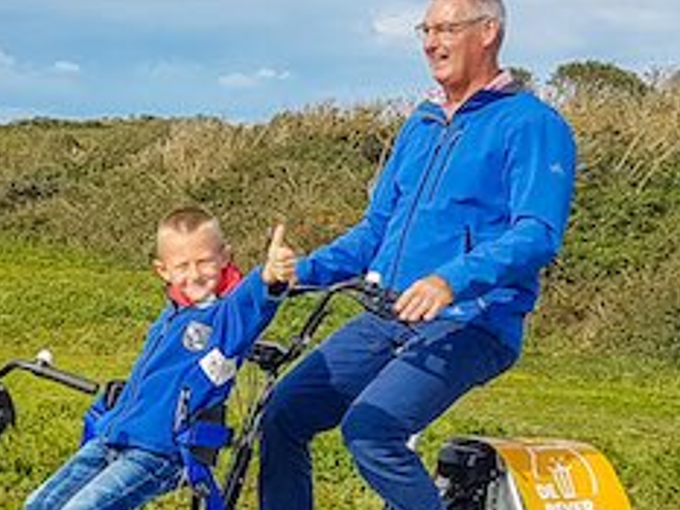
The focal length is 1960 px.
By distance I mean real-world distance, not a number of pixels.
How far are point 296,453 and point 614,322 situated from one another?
54.2 feet

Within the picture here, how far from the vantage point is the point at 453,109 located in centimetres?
621

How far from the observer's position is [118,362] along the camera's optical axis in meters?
18.8

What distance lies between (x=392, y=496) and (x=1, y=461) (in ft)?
17.8

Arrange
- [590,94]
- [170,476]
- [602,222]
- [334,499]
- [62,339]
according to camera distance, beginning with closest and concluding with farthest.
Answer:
1. [170,476]
2. [334,499]
3. [62,339]
4. [602,222]
5. [590,94]

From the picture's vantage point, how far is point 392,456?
19.6 feet

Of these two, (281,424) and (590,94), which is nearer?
(281,424)

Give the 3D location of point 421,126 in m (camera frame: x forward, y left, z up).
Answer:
(6.33, -0.26, 0.41)

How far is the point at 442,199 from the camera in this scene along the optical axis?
6093 mm

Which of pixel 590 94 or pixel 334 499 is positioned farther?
pixel 590 94

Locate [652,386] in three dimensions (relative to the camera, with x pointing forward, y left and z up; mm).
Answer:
(19314, -3019, -1282)

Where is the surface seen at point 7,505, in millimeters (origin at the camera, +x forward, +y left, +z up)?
(9871, 1697, -1281)

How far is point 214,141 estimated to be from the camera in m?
35.8

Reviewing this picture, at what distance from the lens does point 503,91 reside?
20.2 feet

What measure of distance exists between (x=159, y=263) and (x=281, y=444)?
0.86m

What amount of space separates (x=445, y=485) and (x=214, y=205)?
26.7 metres

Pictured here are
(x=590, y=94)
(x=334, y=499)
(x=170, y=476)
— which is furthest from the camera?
(x=590, y=94)

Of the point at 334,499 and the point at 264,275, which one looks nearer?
the point at 264,275

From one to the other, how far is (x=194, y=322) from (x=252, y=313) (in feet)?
0.56

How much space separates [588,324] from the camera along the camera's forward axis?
74.3 ft

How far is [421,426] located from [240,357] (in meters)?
0.73

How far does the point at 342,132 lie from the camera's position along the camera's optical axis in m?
33.8

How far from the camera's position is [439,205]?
240 inches
